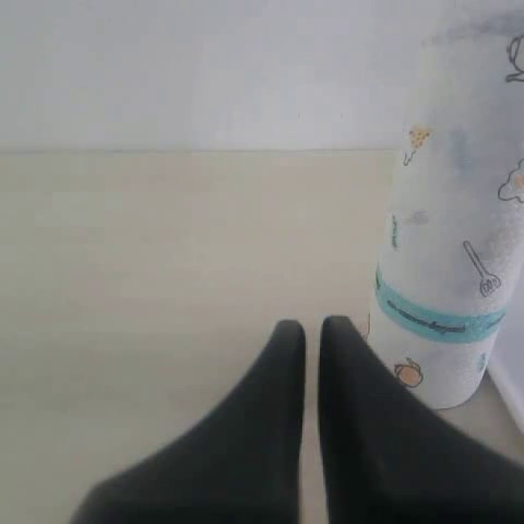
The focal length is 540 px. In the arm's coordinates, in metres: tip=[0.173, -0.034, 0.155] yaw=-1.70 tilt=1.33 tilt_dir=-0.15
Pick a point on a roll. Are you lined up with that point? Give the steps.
Roll: pixel (478, 207)
Going straight down, the gripper lands: below the picture
Gap right in the picture ≈ 0.081 m
Gap up in the picture ≈ 0.142 m
Picture right, in the arm's axes = (cos(yaw), sin(yaw)) = (cos(-1.70), sin(-1.70)) = (-0.129, -0.992)
Picture up, in the arm's axes = (-sin(yaw), cos(yaw)) = (0.992, -0.129)
Move = gap right × picture right + gap up × picture up = 0.081 × (-0.129, -0.992) + 0.142 × (0.992, -0.129) = (0.130, -0.099) m
New position = tip + move = (0.173, -0.034) + (0.130, -0.099) = (0.303, -0.133) m
Distance to move = √(0.130² + (-0.099)²) = 0.163 m
Lined up (within 0.02 m)? 0.163 ≥ 0.02, so no
